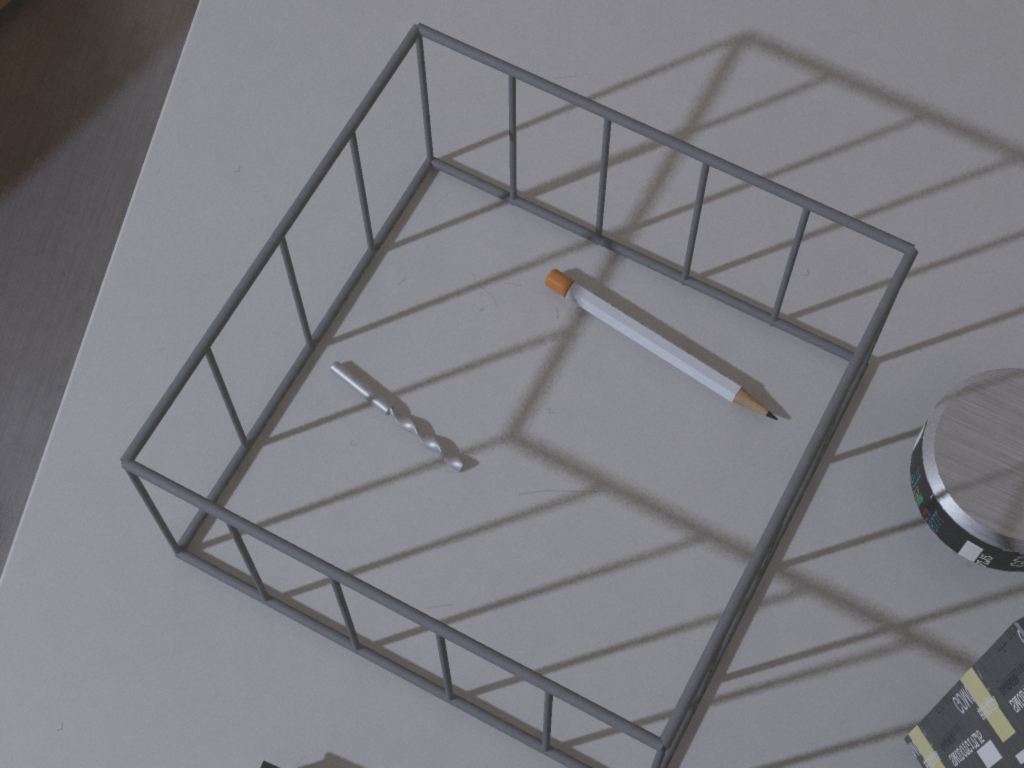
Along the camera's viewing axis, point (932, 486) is 73 cm out.
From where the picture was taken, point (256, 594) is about 74 cm away.
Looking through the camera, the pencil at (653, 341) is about 78 cm away.
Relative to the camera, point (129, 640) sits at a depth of 74 cm.
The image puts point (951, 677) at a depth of 73 cm.
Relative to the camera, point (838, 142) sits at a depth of 84 cm.
